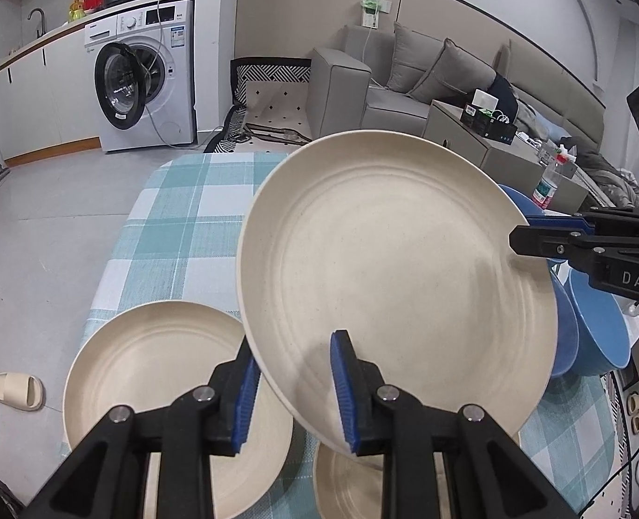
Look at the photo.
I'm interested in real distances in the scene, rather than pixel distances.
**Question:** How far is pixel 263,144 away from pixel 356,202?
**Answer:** approximately 146.9 centimeters

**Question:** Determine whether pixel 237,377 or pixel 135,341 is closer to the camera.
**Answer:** pixel 237,377

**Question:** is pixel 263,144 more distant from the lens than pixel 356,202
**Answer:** yes

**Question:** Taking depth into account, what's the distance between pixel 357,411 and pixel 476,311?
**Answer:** approximately 12.0 centimeters

